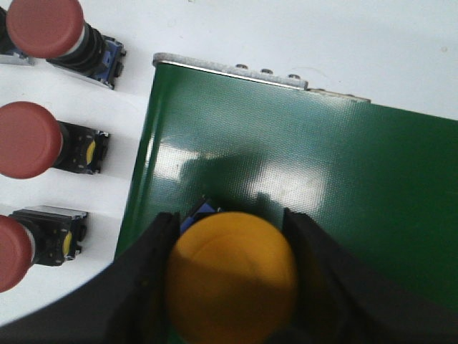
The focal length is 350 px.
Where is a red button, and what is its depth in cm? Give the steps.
Position in the image: (31, 136)
Opposite edges: (31, 102), (31, 177)
Span in the image = 177 - 102 = 75 px
True span ≈ 3.6 cm
Depth = focal length · true span / span in the image = 350 · 3.6 / 75 = 16.8 cm
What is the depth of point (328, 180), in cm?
17.5
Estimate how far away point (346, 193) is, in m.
0.174
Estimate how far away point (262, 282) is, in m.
0.099
